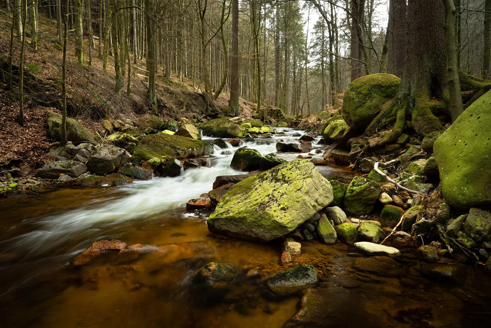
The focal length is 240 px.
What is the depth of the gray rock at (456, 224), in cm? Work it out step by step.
Edges: (464, 214), (449, 236)
True span ~ 32.8 cm
Span in the image = sqrt((464 - 449)**2 + (236 - 214)**2) = 27 px
Distance from the camera = focal length * true span / span in the image = 240 * 32.8 / 27 = 291.6 cm
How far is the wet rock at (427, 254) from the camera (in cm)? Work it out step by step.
Edges: (417, 249), (439, 257)
True span ~ 29.6 cm
Span in the image = sqrt((439 - 417)**2 + (257 - 249)**2) = 23 px
Distance from the camera = focal length * true span / span in the image = 240 * 29.6 / 23 = 308.9 cm
